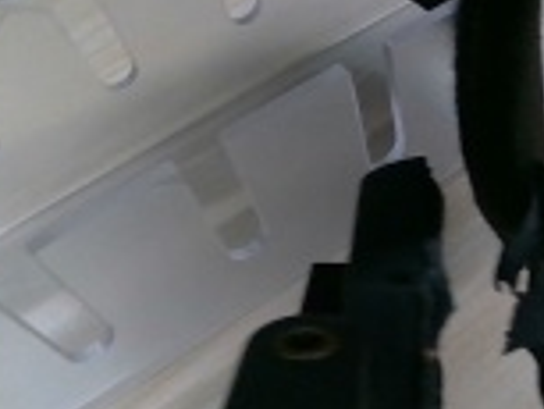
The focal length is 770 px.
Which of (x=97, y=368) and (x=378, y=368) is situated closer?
(x=378, y=368)

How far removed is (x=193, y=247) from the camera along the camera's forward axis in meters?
0.170

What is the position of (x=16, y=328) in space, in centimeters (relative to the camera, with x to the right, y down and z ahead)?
(-4.6, 2.3, 15.5)

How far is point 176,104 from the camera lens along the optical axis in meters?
0.228

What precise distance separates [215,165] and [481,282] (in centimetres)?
8.7

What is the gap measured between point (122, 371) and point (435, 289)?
0.405 feet

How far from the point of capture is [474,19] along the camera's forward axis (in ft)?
0.305

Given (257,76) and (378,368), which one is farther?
(257,76)

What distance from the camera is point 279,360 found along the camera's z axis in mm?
71

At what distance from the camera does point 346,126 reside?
0.167m

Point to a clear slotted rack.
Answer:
(69, 168)

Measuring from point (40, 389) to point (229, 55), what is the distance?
102mm

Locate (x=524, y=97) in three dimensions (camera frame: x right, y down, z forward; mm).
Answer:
(34, -14, 99)

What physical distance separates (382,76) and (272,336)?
9.9 cm

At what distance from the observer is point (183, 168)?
0.489 ft

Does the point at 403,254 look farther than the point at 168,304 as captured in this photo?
No

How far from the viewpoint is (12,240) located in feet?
0.751

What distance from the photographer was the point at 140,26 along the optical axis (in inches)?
8.00
